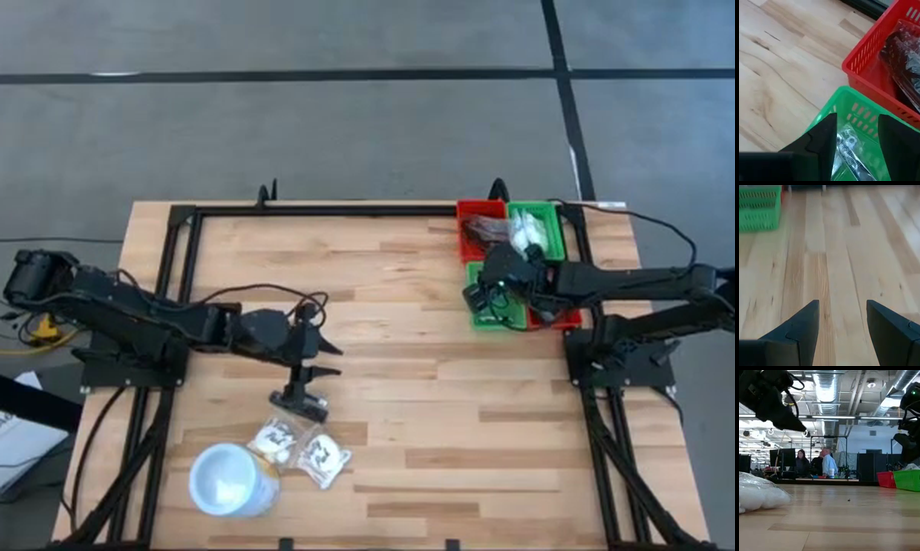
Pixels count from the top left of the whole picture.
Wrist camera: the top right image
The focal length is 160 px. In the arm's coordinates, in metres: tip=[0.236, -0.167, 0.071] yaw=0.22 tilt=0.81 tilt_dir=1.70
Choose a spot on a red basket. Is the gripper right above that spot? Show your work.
Red basket: pixel (883, 55)
Spot straight below the gripper: (845, 137)
Gap right in the image ≈ 0.054 m
Gap up in the image ≈ 0.112 m
Image right, in the arm's axes = (cos(yaw), sin(yaw)) = (cos(0.22), sin(0.22)) = (0.976, 0.218)
Image up, in the arm's axes = (-sin(yaw), cos(yaw)) = (-0.218, 0.976)
Move = gap right × image right + gap up × image up = 0.054 × (0.976, 0.218) + 0.112 × (-0.218, 0.976) = (0.028, 0.121) m
Target = tip + move = (0.236, -0.167) + (0.028, 0.121) = (0.264, -0.046) m
Distance to move = √(0.028² + 0.121²) = 0.124 m
Lined up (within 0.02 m)? 0.124 ≥ 0.02, so no
